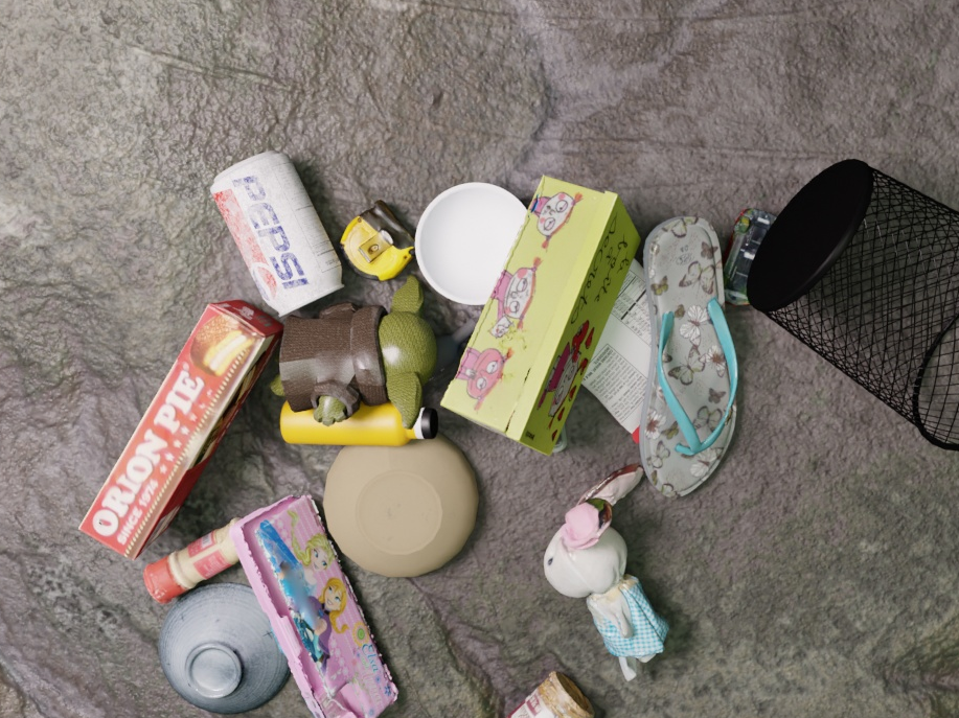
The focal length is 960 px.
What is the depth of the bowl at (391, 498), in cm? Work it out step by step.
Edges: (322, 505), (478, 505)
Real size ~ 14.9 cm
Size in the image = 478 - 322 = 156 px
Distance = focal length * real size / size in the image = 960 * 14.9 / 156 = 91.7 cm
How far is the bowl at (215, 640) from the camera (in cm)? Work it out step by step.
Edges: (158, 654), (284, 655)
Real size ~ 12.2 cm
Size in the image = sqrt((284 - 158)**2 + (655 - 654)**2) = 126 px
Distance = focal length * real size / size in the image = 960 * 12.2 / 126 = 93.0 cm
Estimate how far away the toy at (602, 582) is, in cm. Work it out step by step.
Edges: (601, 481), (632, 680)
Real size ~ 19.2 cm
Size in the image = sqrt((632 - 601)**2 + (680 - 481)**2) = 201 px
Distance = focal length * real size / size in the image = 960 * 19.2 / 201 = 91.7 cm
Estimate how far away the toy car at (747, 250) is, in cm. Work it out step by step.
Edges: (759, 209), (729, 303)
Real size ~ 9.2 cm
Size in the image = sqrt((759 - 729)**2 + (303 - 209)**2) = 99 px
Distance = focal length * real size / size in the image = 960 * 9.2 / 99 = 89.2 cm
